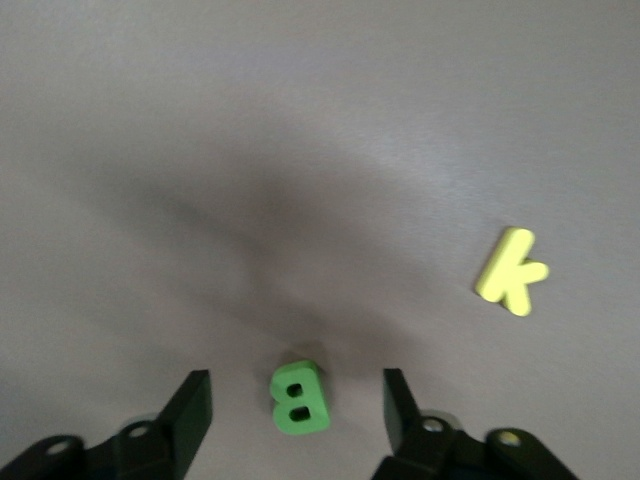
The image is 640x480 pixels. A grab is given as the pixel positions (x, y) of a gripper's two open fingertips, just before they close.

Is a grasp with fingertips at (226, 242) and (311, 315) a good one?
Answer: No

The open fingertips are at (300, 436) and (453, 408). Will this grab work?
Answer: No

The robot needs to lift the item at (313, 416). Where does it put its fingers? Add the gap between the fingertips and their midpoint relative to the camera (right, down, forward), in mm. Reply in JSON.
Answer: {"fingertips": [[248, 397], [350, 388]], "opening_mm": 46, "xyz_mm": [-10, 68, 175]}

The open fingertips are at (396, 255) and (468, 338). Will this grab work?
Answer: No

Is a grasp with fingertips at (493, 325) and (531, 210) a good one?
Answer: Yes

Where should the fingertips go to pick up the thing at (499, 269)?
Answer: [[468, 246], [559, 291]]

